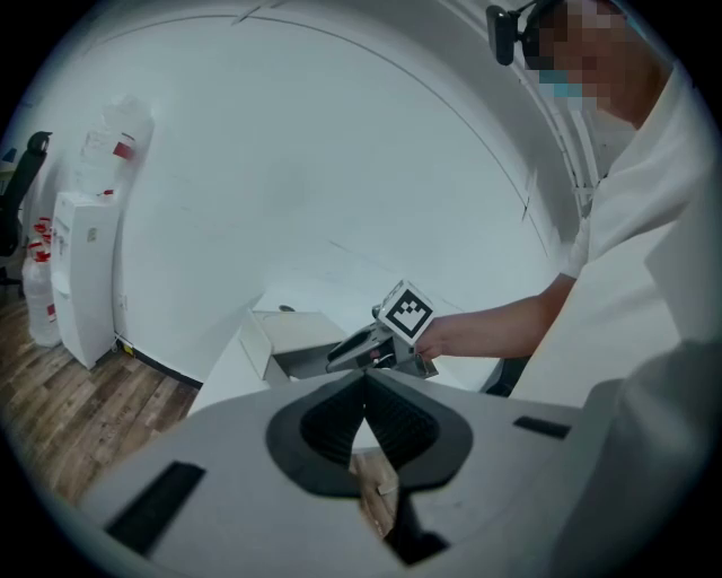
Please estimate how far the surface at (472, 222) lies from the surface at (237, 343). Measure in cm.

around 111.1 centimetres

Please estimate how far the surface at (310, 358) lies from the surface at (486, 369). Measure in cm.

around 175.7 centimetres

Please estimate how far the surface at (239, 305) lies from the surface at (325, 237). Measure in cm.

around 46.9 centimetres

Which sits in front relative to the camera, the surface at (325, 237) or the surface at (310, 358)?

the surface at (310, 358)

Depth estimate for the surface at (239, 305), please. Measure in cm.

around 63.6 centimetres

